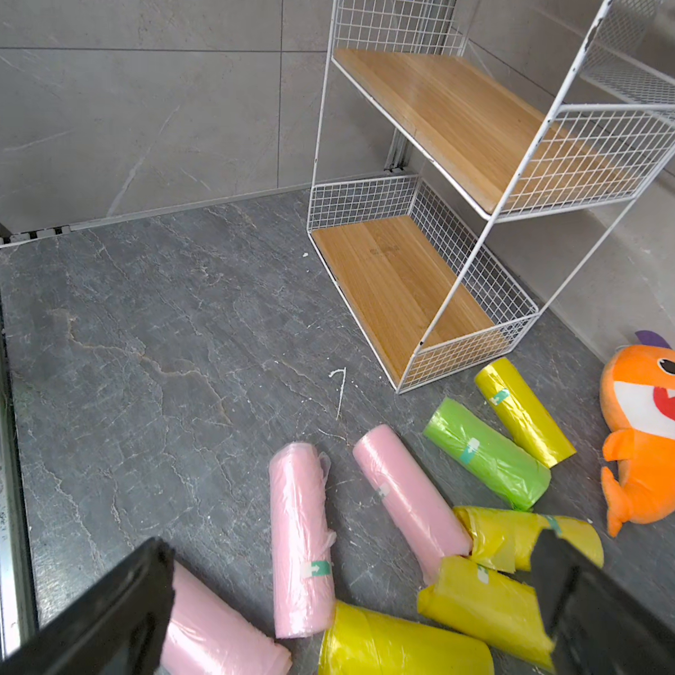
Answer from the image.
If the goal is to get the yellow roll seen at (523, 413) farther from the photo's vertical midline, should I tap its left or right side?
Left
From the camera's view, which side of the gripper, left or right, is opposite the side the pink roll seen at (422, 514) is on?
Left
